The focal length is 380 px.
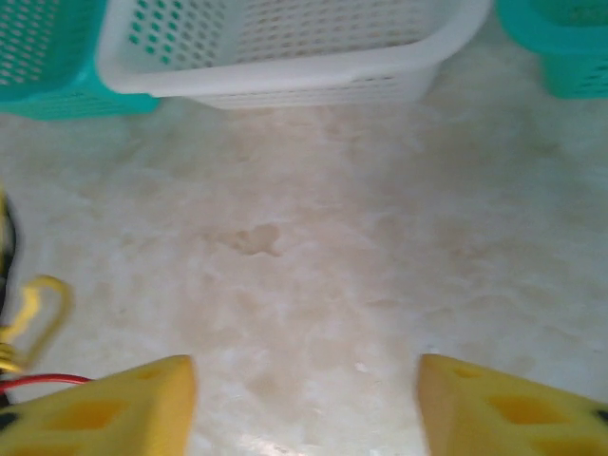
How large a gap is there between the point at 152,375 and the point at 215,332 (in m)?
0.242

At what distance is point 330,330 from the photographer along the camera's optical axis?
274mm

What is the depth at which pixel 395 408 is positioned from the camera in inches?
9.72

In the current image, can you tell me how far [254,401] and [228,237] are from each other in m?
0.134

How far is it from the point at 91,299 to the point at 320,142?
0.901ft

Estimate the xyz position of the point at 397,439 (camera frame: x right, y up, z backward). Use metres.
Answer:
(0.061, -0.136, -0.243)

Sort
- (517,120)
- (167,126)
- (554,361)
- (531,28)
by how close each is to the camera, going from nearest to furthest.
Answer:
(531,28)
(554,361)
(517,120)
(167,126)

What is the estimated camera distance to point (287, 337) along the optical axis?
0.285 m

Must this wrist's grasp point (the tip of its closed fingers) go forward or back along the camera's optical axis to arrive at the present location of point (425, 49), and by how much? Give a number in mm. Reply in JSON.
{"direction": "forward", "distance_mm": 85}

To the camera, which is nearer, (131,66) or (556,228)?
(556,228)

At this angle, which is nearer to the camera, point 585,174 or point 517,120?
point 585,174

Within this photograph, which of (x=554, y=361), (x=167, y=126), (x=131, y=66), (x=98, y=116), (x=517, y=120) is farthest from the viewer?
(x=98, y=116)

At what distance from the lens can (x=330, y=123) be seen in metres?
0.308

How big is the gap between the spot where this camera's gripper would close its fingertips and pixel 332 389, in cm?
18.9

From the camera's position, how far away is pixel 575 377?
0.214 m

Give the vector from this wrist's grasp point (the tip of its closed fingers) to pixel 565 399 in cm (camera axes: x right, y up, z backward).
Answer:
(4.7, 0.5, 2.6)

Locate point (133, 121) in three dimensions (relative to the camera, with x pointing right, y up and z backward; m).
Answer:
(-0.184, 0.120, -0.400)

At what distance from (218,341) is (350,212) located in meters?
0.150

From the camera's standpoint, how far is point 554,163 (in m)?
0.240

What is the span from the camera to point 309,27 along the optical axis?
0.327 m

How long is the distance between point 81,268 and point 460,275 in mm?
363

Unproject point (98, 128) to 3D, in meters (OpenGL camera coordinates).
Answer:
(-0.234, 0.117, -0.421)

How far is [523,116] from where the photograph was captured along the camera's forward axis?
0.828 feet

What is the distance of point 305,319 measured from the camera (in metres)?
0.283

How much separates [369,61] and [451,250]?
5.37 inches

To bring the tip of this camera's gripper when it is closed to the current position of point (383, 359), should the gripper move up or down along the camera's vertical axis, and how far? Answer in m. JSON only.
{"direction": "down", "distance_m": 0.052}

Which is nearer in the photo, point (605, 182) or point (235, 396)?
point (605, 182)
